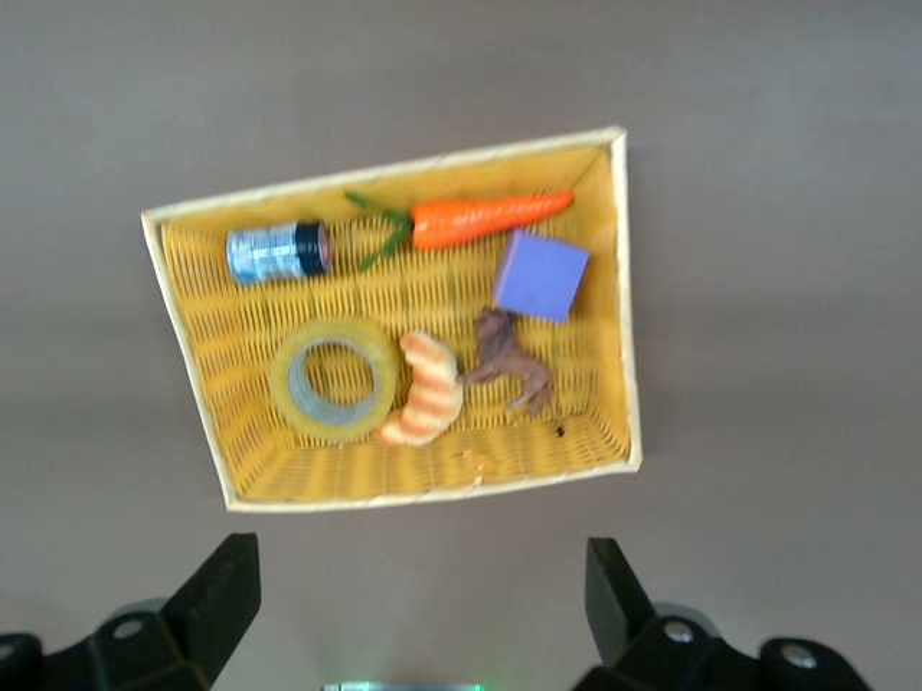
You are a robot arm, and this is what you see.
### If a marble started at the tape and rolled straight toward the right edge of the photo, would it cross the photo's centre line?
Yes

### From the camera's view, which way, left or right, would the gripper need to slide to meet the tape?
Left

